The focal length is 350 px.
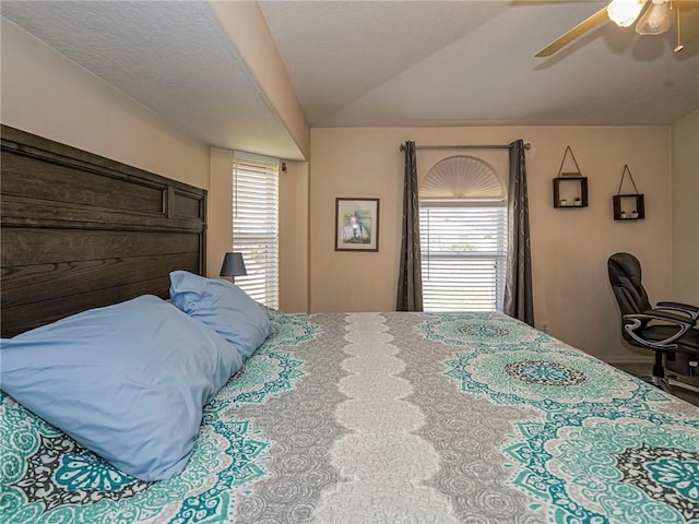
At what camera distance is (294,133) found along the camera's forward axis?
9.43 feet

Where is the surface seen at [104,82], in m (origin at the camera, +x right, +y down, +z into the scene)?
(-1.15, -0.84, 1.66)

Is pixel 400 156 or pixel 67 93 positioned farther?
pixel 400 156

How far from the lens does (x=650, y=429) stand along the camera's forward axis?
0.96m

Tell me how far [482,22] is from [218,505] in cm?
284

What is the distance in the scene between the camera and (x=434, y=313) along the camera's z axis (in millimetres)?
2646

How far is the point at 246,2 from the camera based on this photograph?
5.40ft

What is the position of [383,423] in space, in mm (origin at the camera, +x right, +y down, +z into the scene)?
(100, 468, 1026)

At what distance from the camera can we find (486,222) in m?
3.90

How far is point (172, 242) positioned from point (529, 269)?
324cm

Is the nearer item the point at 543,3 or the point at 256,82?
the point at 256,82

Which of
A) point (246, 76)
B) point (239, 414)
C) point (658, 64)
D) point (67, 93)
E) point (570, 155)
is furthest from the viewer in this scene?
point (570, 155)

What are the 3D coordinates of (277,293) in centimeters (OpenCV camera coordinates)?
(-73, 32, 361)

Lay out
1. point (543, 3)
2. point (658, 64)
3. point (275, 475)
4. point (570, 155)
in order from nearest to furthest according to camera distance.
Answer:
point (275, 475) < point (543, 3) < point (658, 64) < point (570, 155)

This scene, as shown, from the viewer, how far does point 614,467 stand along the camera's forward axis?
80 centimetres

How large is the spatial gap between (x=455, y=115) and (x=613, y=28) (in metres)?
1.34

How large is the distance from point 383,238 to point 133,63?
8.92ft

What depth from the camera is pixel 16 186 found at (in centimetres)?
114

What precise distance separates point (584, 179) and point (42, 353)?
437 cm

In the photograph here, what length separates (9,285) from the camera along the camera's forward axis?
1.12 m

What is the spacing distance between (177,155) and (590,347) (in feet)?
14.2

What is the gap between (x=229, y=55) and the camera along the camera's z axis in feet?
4.98

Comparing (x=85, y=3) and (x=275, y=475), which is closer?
(x=275, y=475)
